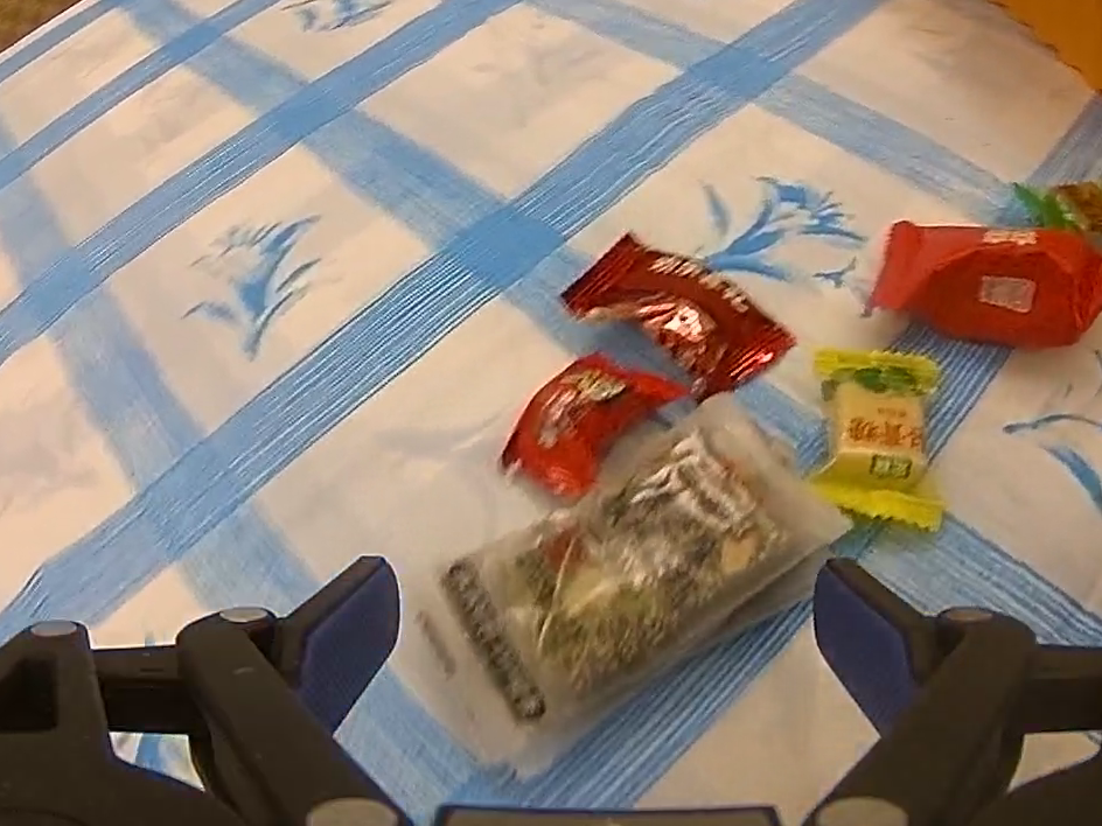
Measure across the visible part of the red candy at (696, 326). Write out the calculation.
True size ≈ 5.2 cm
Edge pixels: (598, 261), (762, 370)
Apparent size = √((762 − 598)² + (370 − 261)²) = 197 px
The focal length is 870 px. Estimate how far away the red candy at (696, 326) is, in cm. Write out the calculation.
Depth = focal length × true size ÷ apparent size = 870 × 5.2 ÷ 197 = 23.0 cm
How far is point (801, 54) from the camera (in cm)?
30.2
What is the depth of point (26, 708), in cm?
7.4
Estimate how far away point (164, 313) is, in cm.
25.5
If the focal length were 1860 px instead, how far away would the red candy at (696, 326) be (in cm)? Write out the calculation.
Depth = focal length × true size ÷ apparent size = 1860 × 5.2 ÷ 197 = 49.1 cm
